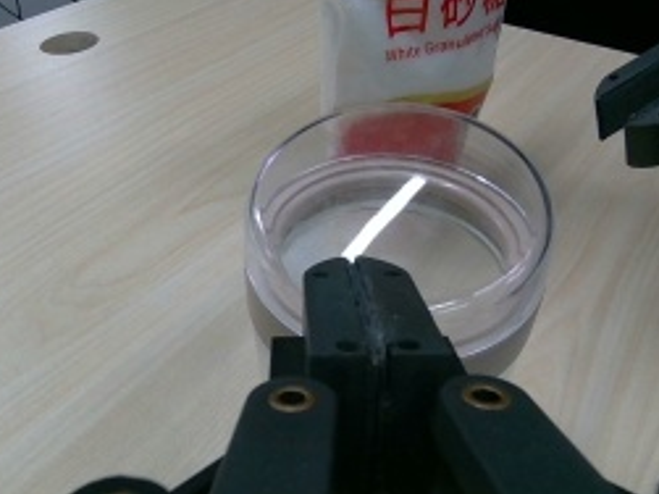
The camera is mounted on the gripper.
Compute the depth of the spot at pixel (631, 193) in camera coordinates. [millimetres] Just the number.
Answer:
333
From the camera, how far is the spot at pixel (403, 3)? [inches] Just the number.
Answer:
9.6
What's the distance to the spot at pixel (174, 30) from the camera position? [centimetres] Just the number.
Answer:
49.9
